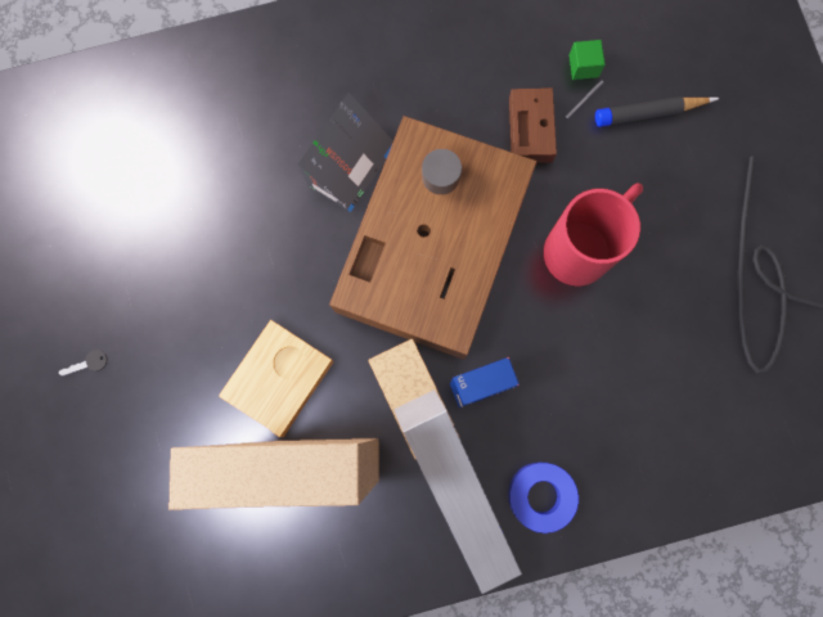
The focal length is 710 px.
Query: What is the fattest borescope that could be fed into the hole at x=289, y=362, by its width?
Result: Roughly 33 millimeters.
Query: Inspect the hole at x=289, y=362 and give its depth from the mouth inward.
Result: Roughly 5 millimeters.
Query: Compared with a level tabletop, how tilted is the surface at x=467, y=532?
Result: Roughly 27 degrees.
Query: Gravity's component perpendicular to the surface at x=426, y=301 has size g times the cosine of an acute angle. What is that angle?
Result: Roughly 0 degrees.
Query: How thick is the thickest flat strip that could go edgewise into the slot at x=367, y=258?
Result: Roughly 23 millimeters.
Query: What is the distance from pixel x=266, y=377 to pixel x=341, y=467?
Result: Roughly 237 millimeters.
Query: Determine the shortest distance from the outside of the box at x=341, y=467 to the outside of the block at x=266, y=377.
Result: Roughly 4 millimeters.
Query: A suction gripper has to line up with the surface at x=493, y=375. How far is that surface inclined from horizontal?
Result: Roughly 0 degrees.
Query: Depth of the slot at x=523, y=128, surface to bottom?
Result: Roughly 8 millimeters.
